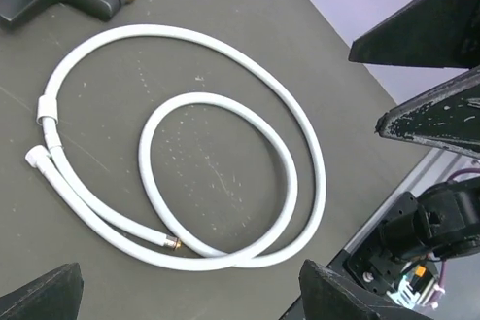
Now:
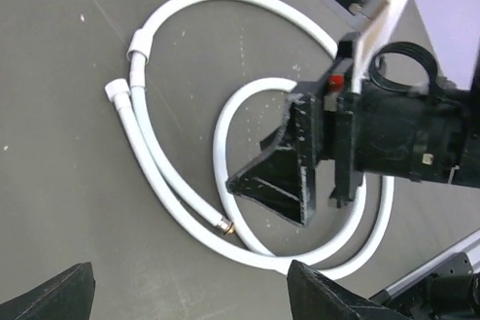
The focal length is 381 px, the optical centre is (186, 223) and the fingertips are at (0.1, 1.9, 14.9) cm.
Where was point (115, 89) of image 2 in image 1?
[35, 156]
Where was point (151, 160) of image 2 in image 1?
[86, 208]
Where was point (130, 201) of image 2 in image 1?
[79, 249]
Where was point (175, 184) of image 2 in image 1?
[114, 220]
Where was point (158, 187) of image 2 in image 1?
[100, 228]
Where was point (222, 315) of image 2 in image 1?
out of view
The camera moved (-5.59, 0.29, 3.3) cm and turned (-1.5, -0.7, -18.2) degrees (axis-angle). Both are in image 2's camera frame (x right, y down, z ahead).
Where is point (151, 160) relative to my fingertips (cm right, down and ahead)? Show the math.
Same point in image 1: (86, 208)
Lens distortion: small
Corrected for the turn = (86, 208) rotated by (1.5, 0.7, 18.2) degrees = (102, 168)
Parallax in x = 102 - 151 = -49 px
Pixels from centre = 102 - 186 = -84 px
Depth = (focal length × move right - pixels from centre × move ahead) / parallax = (381 × (-5.59) - (-84) × 3.3) / (-49) = (-2129.79 - (-277.2)) / (-49) = -1852.59 / (-49) = 37.8 cm
Right of the camera = (x - centre x) × depth / focal length = (151 - 186) × 37.8 / 381 = -3.5 cm
Down from the camera = (y - centre y) × depth / focal length = (160 - 223) × 37.8 / 381 = -6.3 cm
From the fingertips = (right, down, depth) - fingertips = (-3.5, -6.3, 37.8) - (0.1, 1.9, 14.9) = (-3.6, -8.2, 22.9) cm
If I closed now, would that point be between the fingertips? no
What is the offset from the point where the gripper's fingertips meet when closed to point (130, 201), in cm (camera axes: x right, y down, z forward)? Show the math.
Same point in image 1: (79, 249)
Lens distortion: small
Corrected for the turn = (79, 249) rotated by (1.5, 0.7, 18.2) degrees = (83, 205)
Parallax in x = 83 - 130 = -47 px
Pixels from centre = 83 - 186 = -103 px
Depth = (focal length × move right - pixels from centre × move ahead) / parallax = (381 × (-5.59) - (-103) × 3.3) / (-47) = (-2129.79 - (-339.9)) / (-47) = -1789.89 / (-47) = 38.1 cm
Right of the camera = (x - centre x) × depth / focal length = (130 - 186) × 38.1 / 381 = -5.6 cm
Down from the camera = (y - centre y) × depth / focal length = (201 - 223) × 38.1 / 381 = -2.2 cm
From the fingertips = (right, down, depth) - fingertips = (-5.6, -2.2, 38.1) - (0.1, 1.9, 14.9) = (-5.7, -4.1, 23.2) cm
If I closed now, would that point be between the fingertips? no
